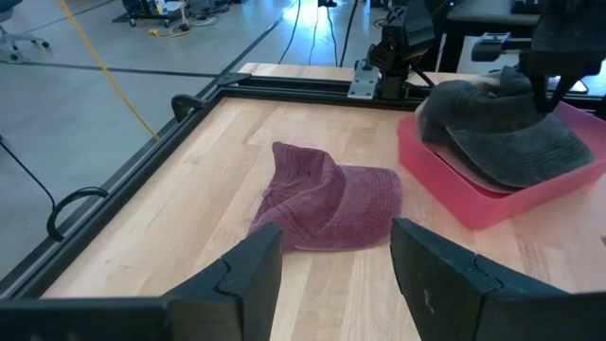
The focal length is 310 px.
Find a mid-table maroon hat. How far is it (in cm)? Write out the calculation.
Pixel: (330, 198)
Endpoints: (316, 250), (340, 165)
Apparent size = sqrt((340 - 316)^2 + (250 - 165)^2) = 88 px
Real size: about 11.3 cm
Distance from the camera = focal length * real size / apparent size = 310 * 11.3 / 88 = 39.8 cm
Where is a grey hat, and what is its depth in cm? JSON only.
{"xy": [501, 133], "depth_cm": 39.1}
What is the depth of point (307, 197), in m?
0.370
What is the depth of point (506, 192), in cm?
39.8
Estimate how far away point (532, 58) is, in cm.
34.6
